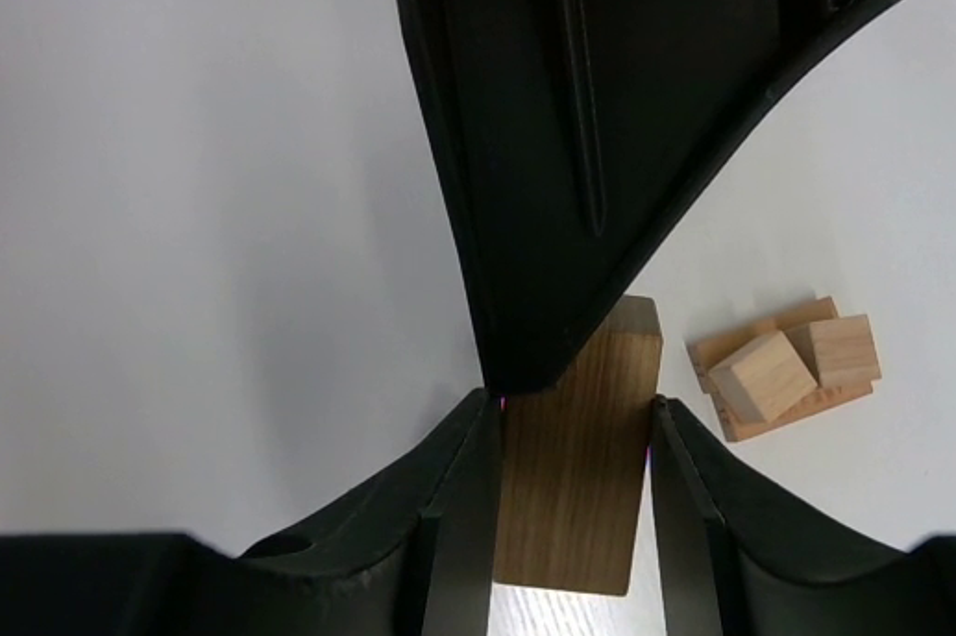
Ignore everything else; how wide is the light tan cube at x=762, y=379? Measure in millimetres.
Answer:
Approximately 38mm
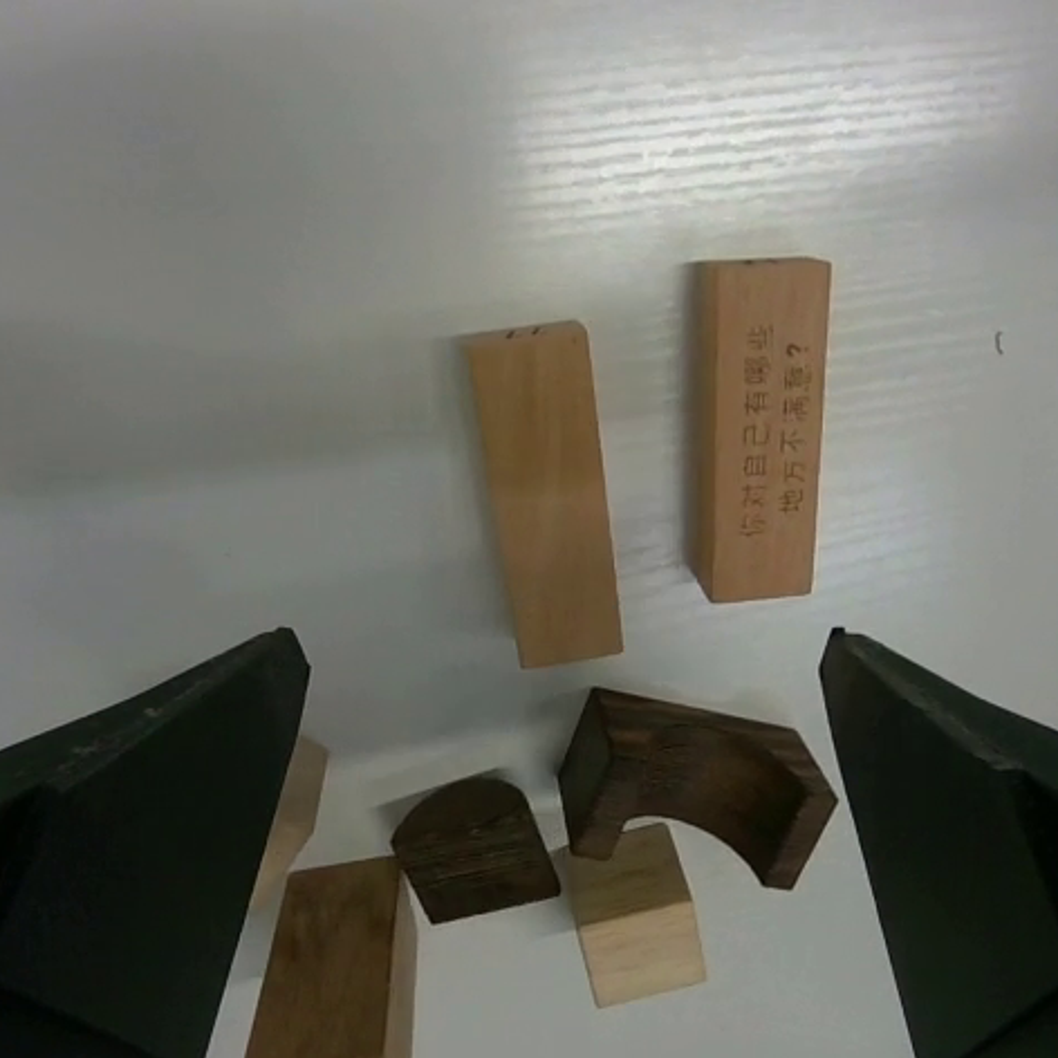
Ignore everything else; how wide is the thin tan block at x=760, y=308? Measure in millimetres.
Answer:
Approximately 26mm
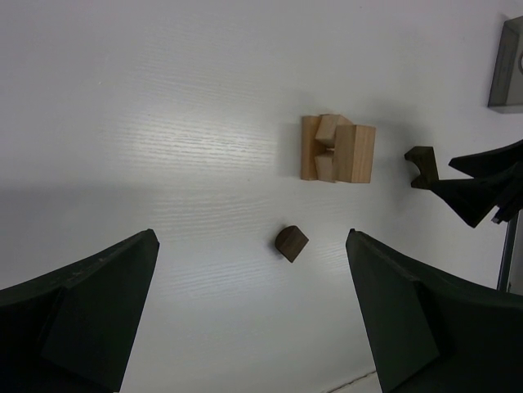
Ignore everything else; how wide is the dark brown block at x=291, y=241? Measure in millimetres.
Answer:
Approximately 34mm
